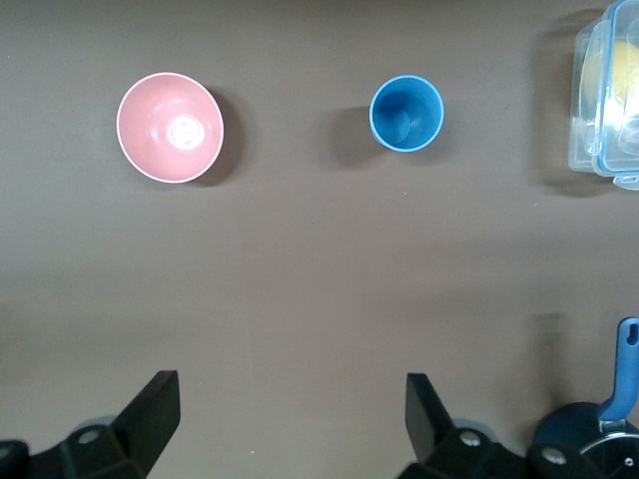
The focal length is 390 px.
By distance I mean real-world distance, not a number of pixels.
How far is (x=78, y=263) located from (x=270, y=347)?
12.21 inches

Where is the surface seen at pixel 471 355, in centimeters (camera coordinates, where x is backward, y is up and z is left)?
(-59.0, -17.6, -22.9)

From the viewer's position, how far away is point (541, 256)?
0.564 m

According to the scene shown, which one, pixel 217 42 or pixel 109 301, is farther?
pixel 109 301

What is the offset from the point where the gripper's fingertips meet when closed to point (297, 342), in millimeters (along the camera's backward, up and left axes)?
(-422, -94, 27)

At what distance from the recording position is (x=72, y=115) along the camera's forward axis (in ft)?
1.746

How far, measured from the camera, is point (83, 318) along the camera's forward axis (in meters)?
0.581

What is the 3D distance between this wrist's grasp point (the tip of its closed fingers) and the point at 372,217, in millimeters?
411

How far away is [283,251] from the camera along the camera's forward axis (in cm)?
56.3

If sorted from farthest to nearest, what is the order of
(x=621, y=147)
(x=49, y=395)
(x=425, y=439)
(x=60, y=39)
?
(x=49, y=395) → (x=60, y=39) → (x=621, y=147) → (x=425, y=439)

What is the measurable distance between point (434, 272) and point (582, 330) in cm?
24.8

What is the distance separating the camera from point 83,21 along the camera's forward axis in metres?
0.512

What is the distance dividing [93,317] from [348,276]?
1.284 ft

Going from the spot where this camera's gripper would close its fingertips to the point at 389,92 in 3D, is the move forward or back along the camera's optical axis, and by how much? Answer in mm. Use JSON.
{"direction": "forward", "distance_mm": 303}

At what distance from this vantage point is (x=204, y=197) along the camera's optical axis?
55.0 centimetres

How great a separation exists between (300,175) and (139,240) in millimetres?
254

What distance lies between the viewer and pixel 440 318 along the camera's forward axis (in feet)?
1.902

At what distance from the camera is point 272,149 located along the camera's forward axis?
539 mm

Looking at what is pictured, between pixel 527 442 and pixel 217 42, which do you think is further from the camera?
pixel 527 442

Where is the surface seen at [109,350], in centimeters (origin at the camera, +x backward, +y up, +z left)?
(-59.0, -16.9, 32.7)

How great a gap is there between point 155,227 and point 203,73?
0.226 m

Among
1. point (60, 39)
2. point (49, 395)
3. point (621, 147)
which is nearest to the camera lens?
point (621, 147)

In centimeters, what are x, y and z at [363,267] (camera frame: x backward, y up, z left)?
(-56.7, -3.9, -6.1)

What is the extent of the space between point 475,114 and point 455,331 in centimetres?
31.7

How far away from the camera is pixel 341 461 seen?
621 millimetres

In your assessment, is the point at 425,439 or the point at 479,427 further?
the point at 479,427

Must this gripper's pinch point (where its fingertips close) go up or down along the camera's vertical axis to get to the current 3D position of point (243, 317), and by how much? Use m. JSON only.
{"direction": "down", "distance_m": 0.055}
